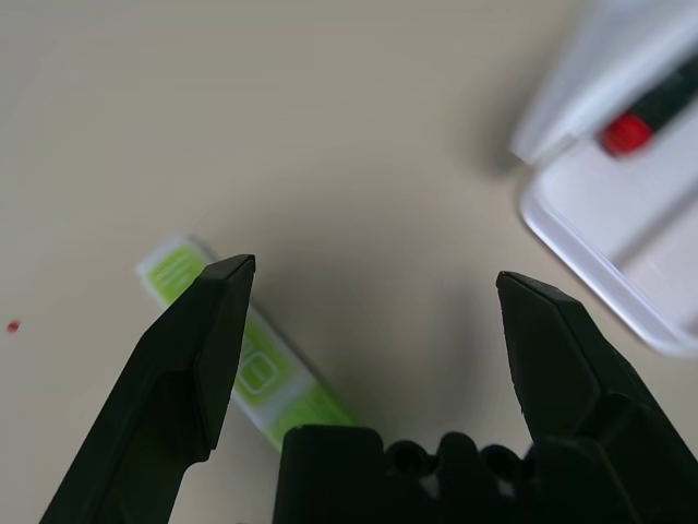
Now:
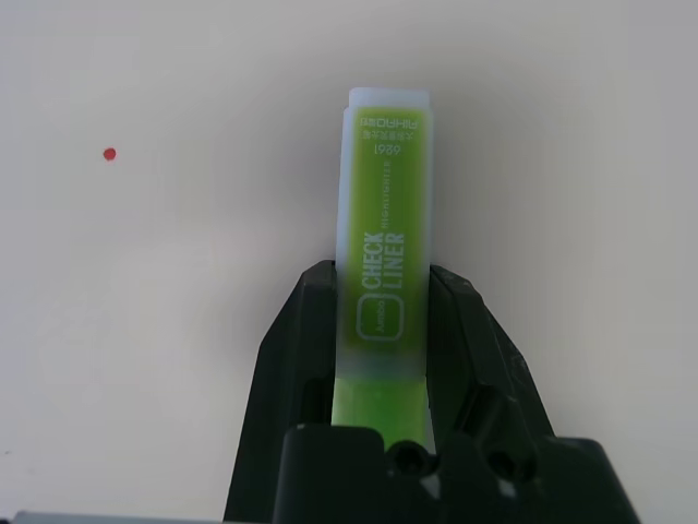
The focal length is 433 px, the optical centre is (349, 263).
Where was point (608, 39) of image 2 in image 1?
[385, 214]
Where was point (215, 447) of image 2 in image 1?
out of view
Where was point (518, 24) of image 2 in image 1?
[328, 209]
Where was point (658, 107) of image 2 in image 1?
[422, 254]
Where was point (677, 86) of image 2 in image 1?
[431, 240]
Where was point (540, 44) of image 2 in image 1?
[343, 220]
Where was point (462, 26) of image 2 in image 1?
[292, 213]
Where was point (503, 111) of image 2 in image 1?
[324, 266]
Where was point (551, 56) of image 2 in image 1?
[351, 227]
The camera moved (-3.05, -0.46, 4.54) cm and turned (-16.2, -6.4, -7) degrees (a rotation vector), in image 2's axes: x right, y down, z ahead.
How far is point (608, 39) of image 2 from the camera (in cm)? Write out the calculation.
Same point in image 1: (385, 214)
Lens distortion: small
Without the rotation = (385, 214) rotated by (16.2, 6.4, 7) degrees = (453, 89)
Disparity in x = 453 − 608 = -155 px
Pixels from centre = 453 − 349 = 104 px
Depth = (focal length × move right − pixels from centre × move ahead) ÷ disparity = (433 × (-3.05) − 104 × 4.54) ÷ (-155) = (-1320.65 − 472.16) ÷ (-155) = -1792.81 ÷ (-155) = 11.6 cm
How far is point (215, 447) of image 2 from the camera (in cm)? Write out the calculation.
Same point in image 1: out of view, so can't triangulate
Estimated depth ≈ 12.7 cm
